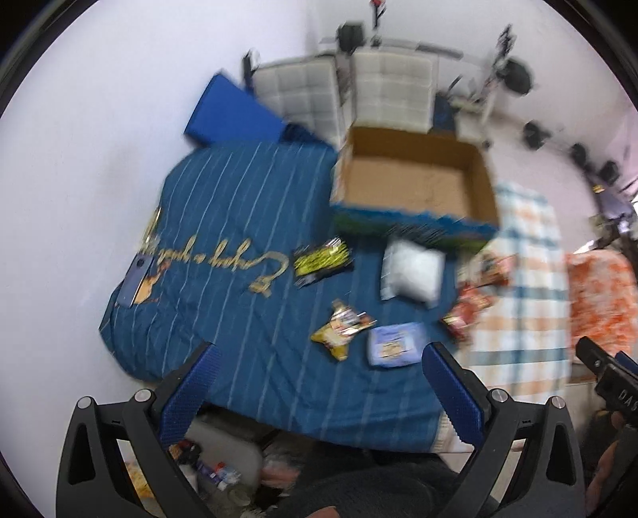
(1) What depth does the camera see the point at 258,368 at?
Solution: around 0.427 m
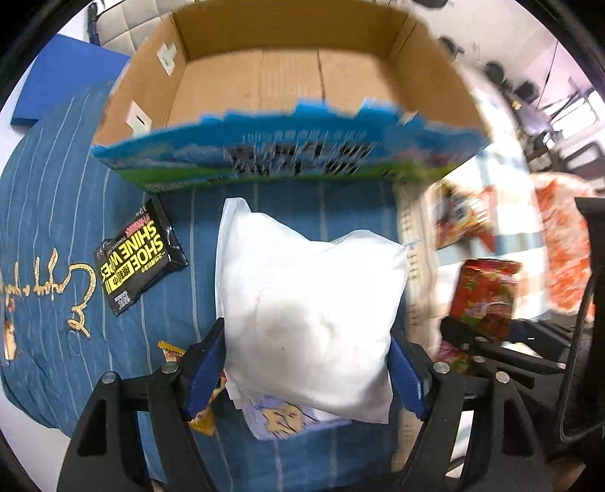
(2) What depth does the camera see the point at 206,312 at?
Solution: around 0.199 m
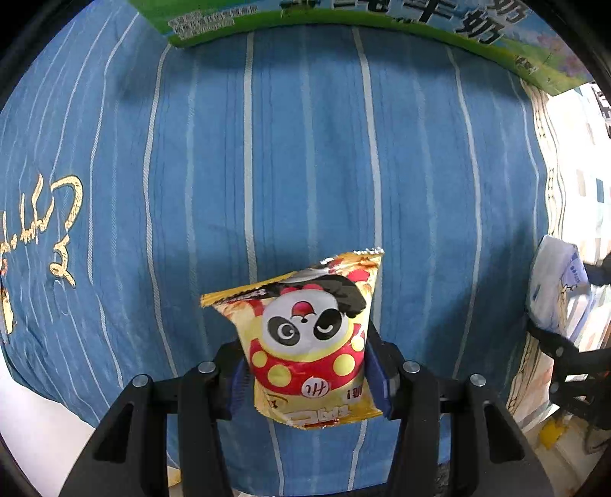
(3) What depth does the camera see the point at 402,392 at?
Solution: around 0.068 m
